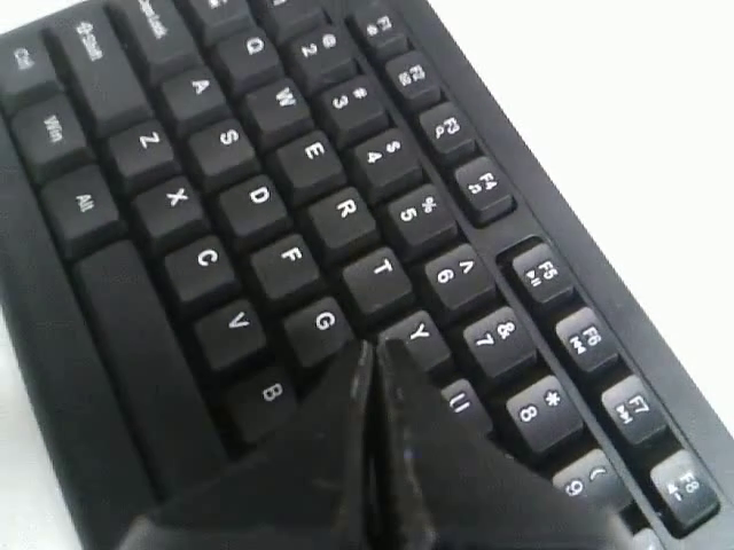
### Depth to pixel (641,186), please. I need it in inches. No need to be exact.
About 7 inches from the camera.

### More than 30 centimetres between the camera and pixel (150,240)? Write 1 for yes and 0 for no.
0

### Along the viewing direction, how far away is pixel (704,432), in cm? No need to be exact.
14 centimetres.

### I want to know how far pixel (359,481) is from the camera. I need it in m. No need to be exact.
Looks like 0.06 metres.

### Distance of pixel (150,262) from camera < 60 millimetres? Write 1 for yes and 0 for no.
0

